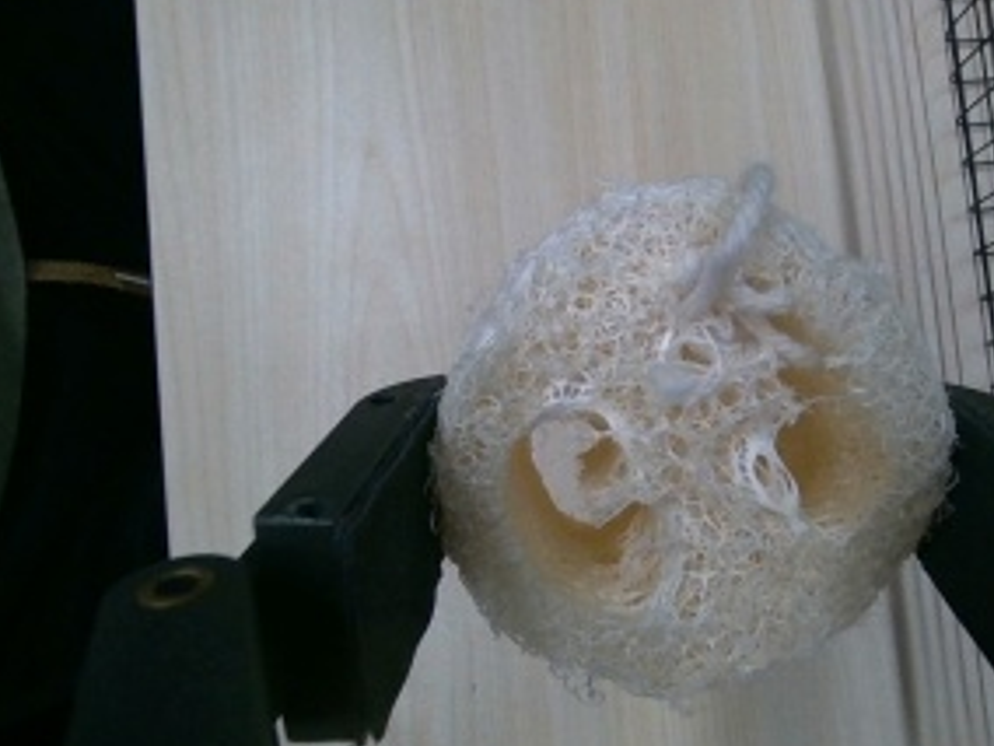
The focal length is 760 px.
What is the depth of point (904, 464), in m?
0.076
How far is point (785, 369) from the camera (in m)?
0.074
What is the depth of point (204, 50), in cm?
23.3
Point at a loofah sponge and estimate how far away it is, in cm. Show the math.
Location: (694, 443)
Opposite edges: (508, 637), (849, 261)
Size in the image = sqrt((849 - 508)**2 + (637 - 261)**2) = 508 px
True size ~ 5.1 cm
Depth = focal length * true size / size in the image = 760 * 5.1 / 508 = 7.6 cm
